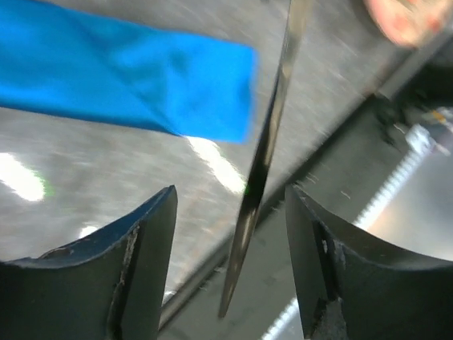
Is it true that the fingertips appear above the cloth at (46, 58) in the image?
no
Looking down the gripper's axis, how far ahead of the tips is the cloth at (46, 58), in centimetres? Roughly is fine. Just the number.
11
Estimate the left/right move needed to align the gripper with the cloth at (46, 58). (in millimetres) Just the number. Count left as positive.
127
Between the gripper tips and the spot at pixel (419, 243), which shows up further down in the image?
the spot at pixel (419, 243)
